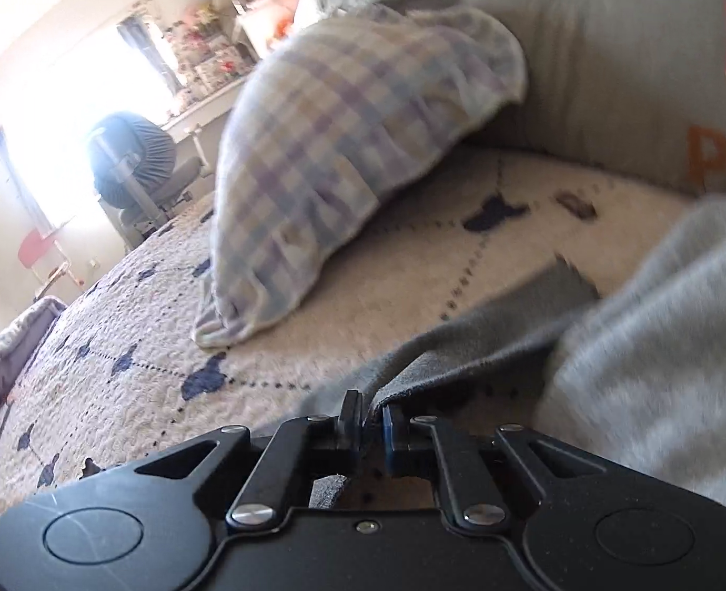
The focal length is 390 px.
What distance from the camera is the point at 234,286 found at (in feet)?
1.282

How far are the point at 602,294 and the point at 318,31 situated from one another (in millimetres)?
459

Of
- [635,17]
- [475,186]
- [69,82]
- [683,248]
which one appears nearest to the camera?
[683,248]

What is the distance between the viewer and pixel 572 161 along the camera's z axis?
349mm

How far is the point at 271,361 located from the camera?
326 millimetres

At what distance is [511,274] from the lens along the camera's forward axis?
0.267m

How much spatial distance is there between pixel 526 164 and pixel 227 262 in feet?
1.103

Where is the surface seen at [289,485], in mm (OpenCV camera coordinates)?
(-14, 34, 65)

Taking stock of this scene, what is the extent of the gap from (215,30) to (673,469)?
270.6cm

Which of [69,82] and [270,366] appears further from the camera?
[69,82]

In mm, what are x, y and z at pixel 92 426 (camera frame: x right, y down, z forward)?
(-346, 163, 396)

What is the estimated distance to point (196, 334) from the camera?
0.417 m

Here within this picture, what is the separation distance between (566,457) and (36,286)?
3.102m

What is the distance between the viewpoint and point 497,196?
0.373 m

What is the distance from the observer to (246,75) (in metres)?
1.906

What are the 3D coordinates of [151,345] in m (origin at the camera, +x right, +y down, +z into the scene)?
(-0.286, 0.066, 0.477)

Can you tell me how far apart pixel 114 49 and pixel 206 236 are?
7.174ft

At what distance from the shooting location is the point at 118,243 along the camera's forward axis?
227.3 cm

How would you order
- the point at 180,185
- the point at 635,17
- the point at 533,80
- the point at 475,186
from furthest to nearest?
1. the point at 180,185
2. the point at 475,186
3. the point at 533,80
4. the point at 635,17

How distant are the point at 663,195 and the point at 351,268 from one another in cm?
29.5

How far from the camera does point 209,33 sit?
1.927 m

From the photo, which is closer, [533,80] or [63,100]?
[533,80]

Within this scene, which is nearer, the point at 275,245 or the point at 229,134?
the point at 275,245
